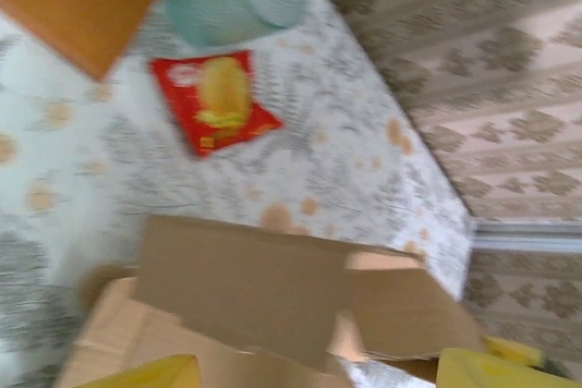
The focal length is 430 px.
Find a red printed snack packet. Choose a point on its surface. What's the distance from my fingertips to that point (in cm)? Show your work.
Where the fingertips would meet: at (319, 372), depth ~ 9.4 cm
Red printed snack packet: at (206, 91), depth ~ 34.0 cm
Ahead = object depth - fingertip depth = 34.0 - 9.4 = 24.6 cm
Right of the fingertips ~ -8.6 cm
Down from the fingertips ~ -13.6 cm
Straight-line distance = sqrt(ahead**2 + right**2 + down**2) = sqrt(24.6**2 + (-8.6)**2 + (-13.6)**2) = 29.4 cm
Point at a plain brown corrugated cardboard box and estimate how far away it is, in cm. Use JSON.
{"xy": [255, 301], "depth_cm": 18.7}
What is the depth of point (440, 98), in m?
0.598
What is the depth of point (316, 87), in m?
0.477
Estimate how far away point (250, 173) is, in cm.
40.5
